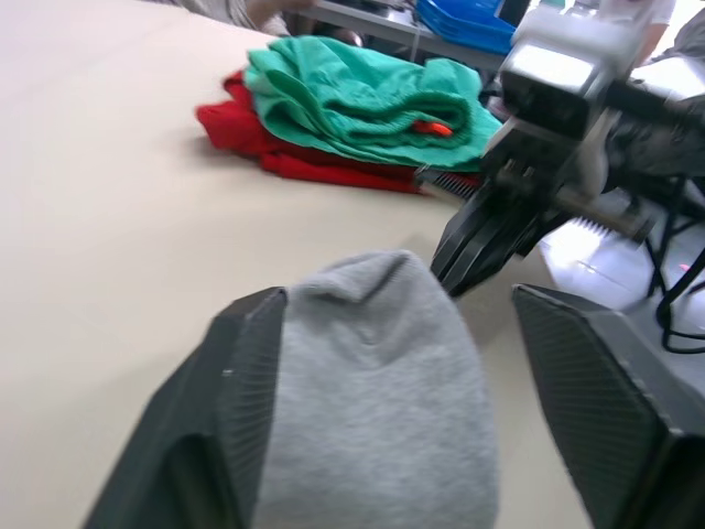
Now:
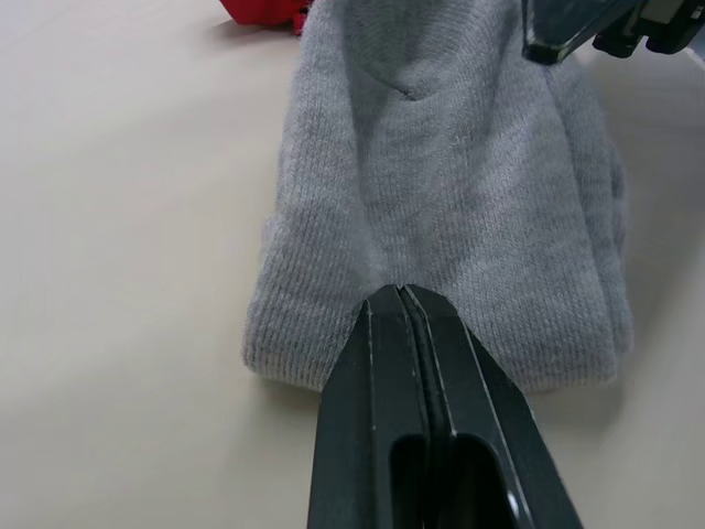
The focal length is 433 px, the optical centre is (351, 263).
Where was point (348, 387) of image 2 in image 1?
on the gripper
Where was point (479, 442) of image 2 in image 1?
on the gripper
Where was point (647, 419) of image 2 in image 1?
out of view
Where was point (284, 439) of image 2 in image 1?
out of view
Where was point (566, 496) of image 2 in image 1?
on the gripper
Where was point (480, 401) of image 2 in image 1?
on the gripper
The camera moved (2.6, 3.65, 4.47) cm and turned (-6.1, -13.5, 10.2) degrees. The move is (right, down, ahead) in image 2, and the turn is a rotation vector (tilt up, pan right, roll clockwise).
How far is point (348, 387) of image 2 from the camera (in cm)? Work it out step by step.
Same point in image 1: it moves with the camera, so can't triangulate
Depth ~ 6.4 cm
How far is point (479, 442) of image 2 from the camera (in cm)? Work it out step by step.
Same point in image 1: it moves with the camera, so can't triangulate
Depth ~ 5.6 cm
